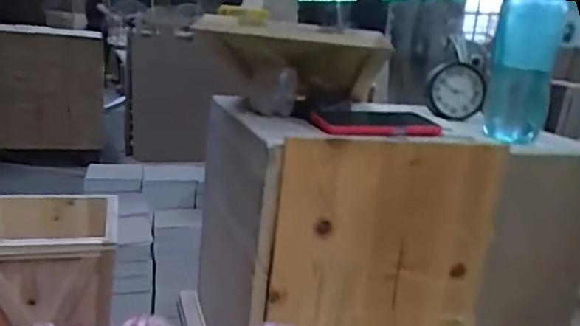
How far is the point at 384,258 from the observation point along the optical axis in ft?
2.118

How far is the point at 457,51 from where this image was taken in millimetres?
1777

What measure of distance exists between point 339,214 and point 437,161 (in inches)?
5.14

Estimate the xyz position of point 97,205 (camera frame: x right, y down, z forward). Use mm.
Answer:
(-394, 87, 1114)

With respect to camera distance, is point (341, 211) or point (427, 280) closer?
point (341, 211)

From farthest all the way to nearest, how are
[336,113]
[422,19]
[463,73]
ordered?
[422,19], [463,73], [336,113]

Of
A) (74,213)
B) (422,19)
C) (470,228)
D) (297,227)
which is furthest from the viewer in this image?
(422,19)

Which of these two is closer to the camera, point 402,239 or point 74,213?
point 402,239

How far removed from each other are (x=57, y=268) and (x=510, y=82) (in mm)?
740

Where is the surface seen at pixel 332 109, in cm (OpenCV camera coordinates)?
(5.8, -7.3, 74.5)

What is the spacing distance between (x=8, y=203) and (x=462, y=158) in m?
0.871

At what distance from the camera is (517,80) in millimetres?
702

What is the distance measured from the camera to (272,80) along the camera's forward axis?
0.788m

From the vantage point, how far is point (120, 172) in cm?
200.8

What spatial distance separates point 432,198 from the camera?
0.638 meters

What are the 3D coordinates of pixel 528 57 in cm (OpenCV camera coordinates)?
(31.1, -13.7, 70.8)

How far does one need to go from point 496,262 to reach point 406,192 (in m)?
0.272

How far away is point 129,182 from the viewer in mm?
2018

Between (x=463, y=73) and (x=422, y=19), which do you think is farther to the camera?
(x=422, y=19)

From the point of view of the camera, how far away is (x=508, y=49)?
71.5 centimetres

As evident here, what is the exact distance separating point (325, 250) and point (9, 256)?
1.775ft

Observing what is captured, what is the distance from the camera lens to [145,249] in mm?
1605

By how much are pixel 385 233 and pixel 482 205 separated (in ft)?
0.421
